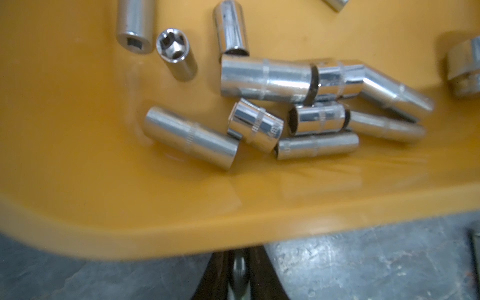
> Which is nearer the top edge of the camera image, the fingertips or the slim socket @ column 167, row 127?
The slim socket @ column 167, row 127.
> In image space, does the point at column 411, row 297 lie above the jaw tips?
No.
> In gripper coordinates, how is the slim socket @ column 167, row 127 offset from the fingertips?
3.4 cm to the left, 6.1 cm up and 1.5 cm forward.
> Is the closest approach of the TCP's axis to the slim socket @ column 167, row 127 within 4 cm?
No.
